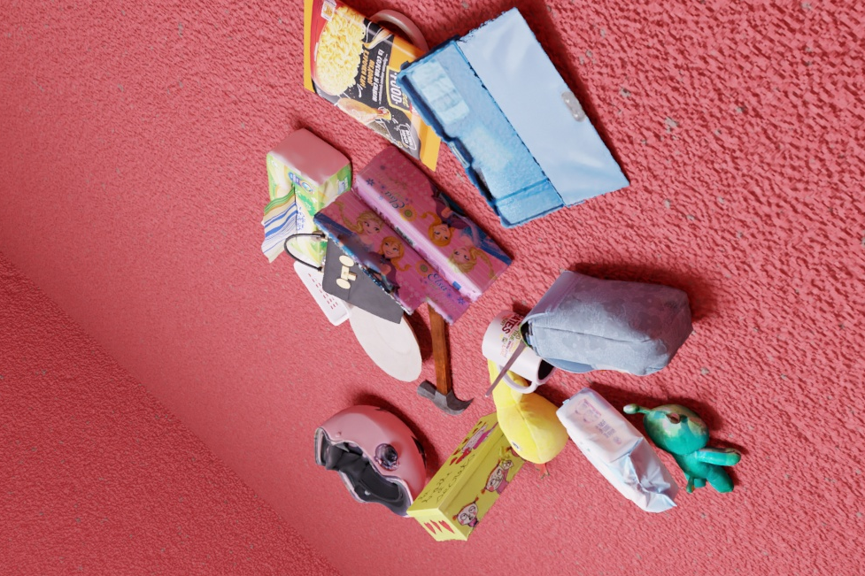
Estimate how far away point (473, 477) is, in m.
1.280
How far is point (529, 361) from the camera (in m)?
1.097
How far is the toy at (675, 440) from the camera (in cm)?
105.2
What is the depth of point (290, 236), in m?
1.408
